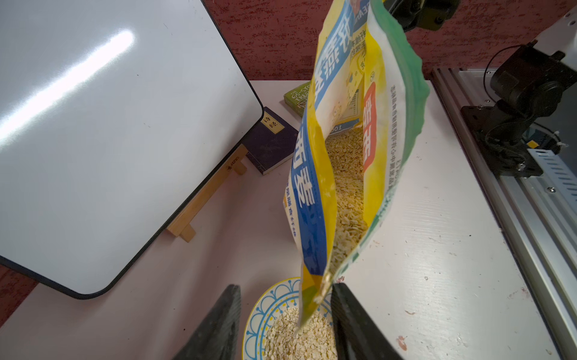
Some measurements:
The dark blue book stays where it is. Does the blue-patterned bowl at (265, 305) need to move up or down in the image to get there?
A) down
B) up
B) up
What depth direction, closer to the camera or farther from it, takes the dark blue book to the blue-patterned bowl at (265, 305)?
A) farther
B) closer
B) closer
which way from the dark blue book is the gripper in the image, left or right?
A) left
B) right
B) right
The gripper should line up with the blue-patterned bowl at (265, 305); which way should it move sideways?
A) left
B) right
A) left
